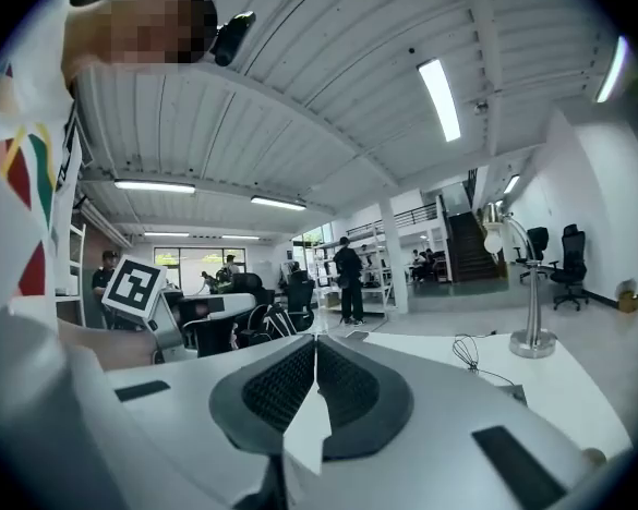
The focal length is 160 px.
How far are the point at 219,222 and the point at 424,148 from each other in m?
5.21

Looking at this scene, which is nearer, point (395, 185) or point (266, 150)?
point (266, 150)

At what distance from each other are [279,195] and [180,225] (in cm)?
288.4

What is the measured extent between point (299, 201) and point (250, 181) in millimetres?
1282

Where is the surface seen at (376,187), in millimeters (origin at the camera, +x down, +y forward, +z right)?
(-1608, 3694, 1393)

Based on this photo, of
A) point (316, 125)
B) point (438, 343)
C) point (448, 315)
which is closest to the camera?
point (438, 343)

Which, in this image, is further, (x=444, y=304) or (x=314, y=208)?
(x=314, y=208)

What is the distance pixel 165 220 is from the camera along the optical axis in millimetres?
3331

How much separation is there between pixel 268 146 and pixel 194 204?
2412mm

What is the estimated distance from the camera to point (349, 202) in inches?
170.57

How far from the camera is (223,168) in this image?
232.3 cm

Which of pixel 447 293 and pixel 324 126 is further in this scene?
pixel 447 293

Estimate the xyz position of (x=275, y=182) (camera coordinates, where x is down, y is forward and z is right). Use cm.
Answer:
(-143.4, 304.2, -85.9)

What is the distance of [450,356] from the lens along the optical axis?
0.39 metres

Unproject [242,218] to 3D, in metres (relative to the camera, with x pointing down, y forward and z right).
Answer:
(-1.046, 4.408, -2.183)

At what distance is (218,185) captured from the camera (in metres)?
2.66

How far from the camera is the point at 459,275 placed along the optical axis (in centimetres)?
406.8

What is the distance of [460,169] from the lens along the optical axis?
2.51 meters

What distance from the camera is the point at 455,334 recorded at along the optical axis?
188.8cm

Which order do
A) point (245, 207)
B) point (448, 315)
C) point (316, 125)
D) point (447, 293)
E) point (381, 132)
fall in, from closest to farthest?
point (316, 125), point (381, 132), point (448, 315), point (447, 293), point (245, 207)

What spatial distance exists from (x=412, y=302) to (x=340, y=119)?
374.7 centimetres

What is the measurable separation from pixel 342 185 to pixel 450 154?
231.4 cm

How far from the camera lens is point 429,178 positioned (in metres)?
2.97
